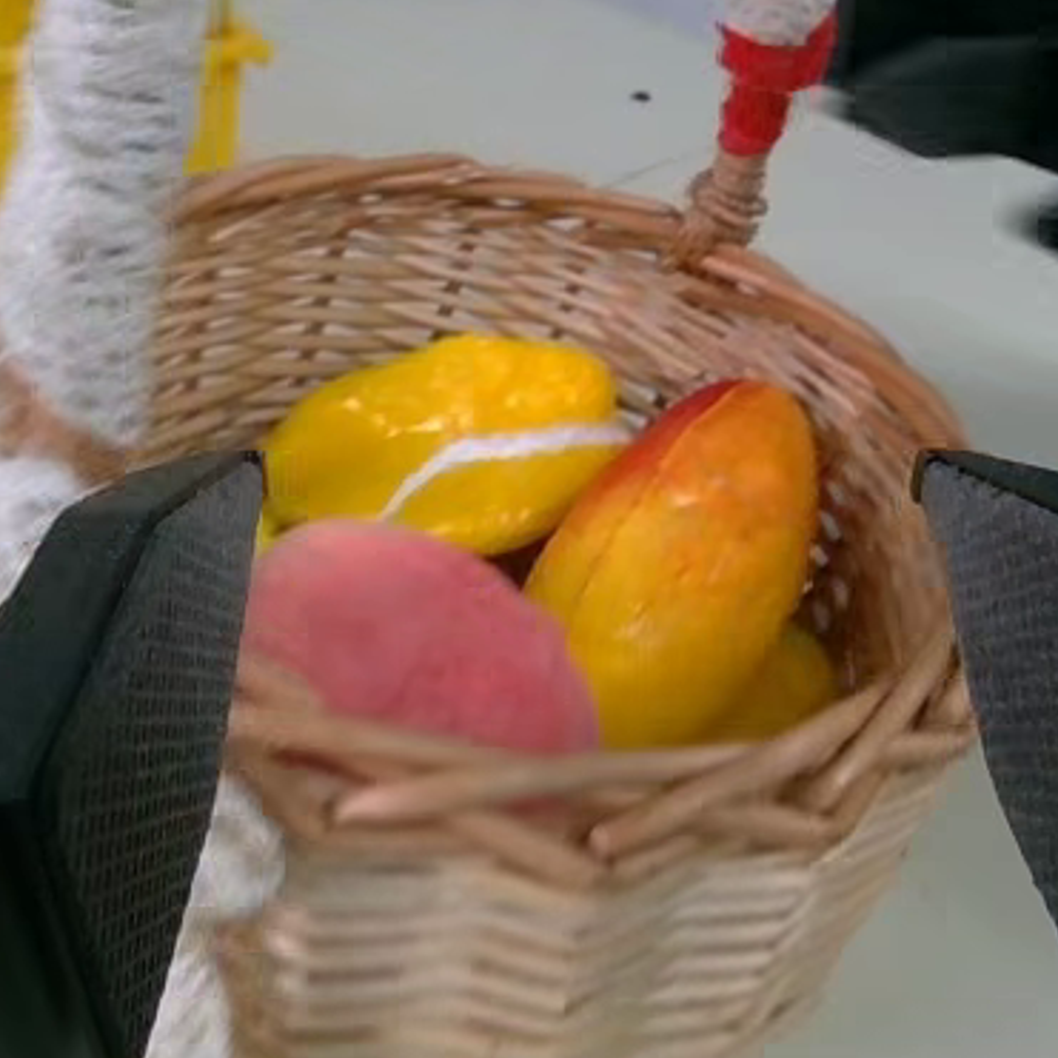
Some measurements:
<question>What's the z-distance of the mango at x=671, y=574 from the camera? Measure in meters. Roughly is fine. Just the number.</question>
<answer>0.22</answer>
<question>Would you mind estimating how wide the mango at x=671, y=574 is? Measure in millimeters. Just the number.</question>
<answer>49</answer>
